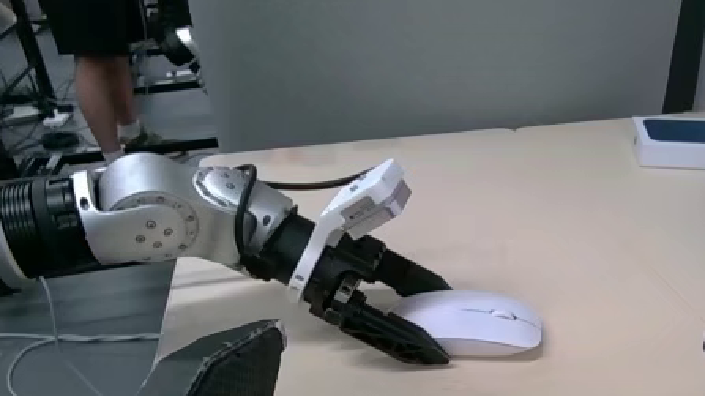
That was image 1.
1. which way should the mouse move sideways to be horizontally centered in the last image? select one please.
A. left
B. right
A
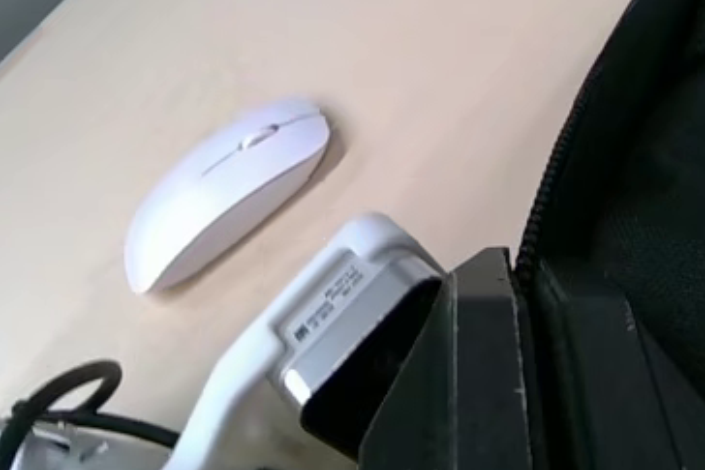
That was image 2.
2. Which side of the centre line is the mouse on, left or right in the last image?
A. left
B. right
A
